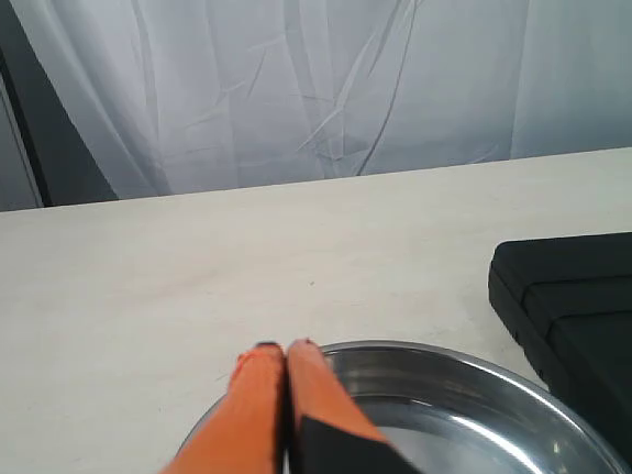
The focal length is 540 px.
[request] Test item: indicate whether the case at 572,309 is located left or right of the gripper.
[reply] right
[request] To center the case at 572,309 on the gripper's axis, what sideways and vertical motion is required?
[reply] right by 152 mm, down by 63 mm
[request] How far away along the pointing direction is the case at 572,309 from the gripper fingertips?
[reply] around 155 mm
